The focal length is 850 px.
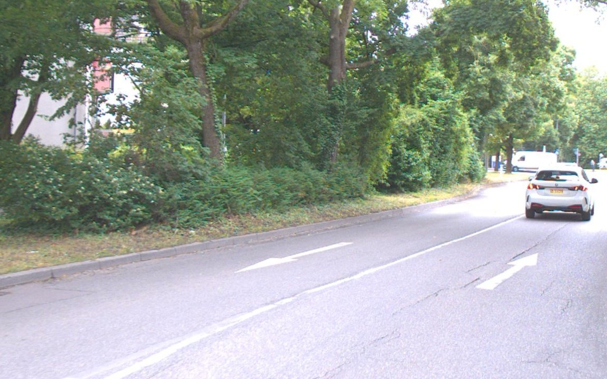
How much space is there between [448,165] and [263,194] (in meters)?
21.0

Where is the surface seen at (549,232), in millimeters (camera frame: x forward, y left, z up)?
(18762, -5459, -906)

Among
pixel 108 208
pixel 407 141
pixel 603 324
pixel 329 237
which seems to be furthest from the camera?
pixel 407 141

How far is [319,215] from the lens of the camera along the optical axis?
20.3 m

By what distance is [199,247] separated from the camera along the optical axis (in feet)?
47.9

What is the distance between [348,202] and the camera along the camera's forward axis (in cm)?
2368

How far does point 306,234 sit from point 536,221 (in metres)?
7.50

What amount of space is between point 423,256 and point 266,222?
16.8 ft

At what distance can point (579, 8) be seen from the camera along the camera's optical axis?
22.2 meters

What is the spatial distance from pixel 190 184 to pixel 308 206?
574 cm

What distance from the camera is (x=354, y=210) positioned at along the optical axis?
2275 cm

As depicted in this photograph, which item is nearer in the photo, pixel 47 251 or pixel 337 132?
pixel 47 251

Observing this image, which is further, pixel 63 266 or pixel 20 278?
pixel 63 266

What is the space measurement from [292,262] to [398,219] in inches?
386

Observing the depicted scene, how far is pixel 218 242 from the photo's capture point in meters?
15.2

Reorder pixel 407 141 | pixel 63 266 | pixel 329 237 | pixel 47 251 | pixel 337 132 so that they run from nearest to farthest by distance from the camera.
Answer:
1. pixel 63 266
2. pixel 47 251
3. pixel 329 237
4. pixel 337 132
5. pixel 407 141

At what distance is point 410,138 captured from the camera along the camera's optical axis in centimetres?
3362

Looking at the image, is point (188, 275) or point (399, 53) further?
point (399, 53)

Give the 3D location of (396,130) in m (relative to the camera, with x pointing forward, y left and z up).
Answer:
(32.33, -3.58, 2.16)

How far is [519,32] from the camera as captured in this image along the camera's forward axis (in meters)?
24.9

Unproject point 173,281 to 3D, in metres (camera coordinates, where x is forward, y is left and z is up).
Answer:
(11.02, 1.66, -1.12)

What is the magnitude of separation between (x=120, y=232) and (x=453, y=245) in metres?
5.90

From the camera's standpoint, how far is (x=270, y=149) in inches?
920
